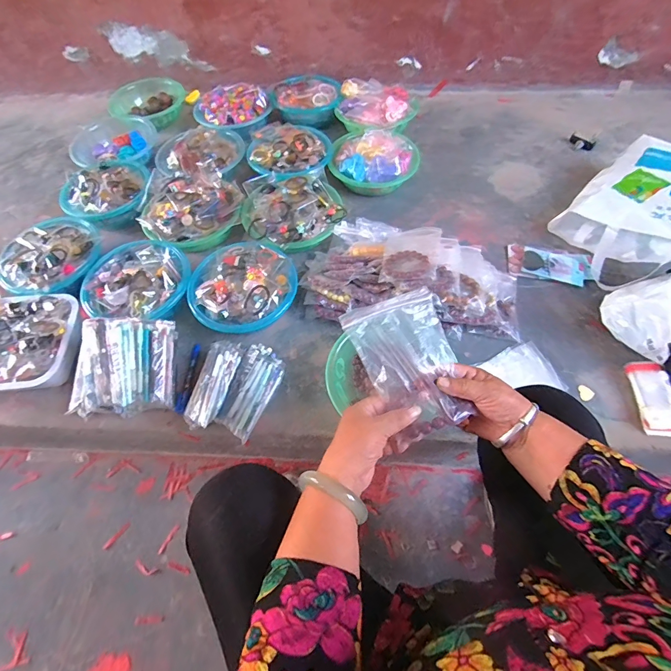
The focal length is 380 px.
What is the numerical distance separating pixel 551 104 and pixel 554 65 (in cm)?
12.3

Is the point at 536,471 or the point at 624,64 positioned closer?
the point at 536,471

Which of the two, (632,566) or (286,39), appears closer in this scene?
(632,566)

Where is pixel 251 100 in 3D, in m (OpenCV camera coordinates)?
(-0.251, -0.704, 1.122)

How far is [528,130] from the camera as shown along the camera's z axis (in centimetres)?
117.6

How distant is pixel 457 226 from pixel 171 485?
939 millimetres

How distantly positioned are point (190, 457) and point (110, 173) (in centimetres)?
75.6

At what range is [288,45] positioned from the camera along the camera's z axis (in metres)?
1.217

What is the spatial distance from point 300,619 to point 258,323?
0.548 m

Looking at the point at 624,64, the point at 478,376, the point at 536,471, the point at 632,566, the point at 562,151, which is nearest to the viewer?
the point at 632,566

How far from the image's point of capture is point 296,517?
0.353 m

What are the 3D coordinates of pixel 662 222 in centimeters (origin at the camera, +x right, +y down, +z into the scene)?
(67.9, -23.5, 78.0)

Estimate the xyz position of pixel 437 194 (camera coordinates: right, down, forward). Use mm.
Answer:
(280, -386, 1030)

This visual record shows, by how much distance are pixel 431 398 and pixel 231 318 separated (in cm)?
46.7

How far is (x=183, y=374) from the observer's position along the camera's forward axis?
2.526 feet

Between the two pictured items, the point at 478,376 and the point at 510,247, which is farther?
the point at 510,247

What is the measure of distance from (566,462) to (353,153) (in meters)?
0.877

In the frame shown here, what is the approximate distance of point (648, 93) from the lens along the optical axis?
1.255 m

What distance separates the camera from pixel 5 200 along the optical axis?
1.079 meters

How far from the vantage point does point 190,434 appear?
717mm

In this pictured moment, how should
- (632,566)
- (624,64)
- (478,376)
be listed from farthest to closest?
(624,64), (478,376), (632,566)

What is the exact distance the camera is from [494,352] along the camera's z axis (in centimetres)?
78.4

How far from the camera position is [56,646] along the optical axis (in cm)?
71.1
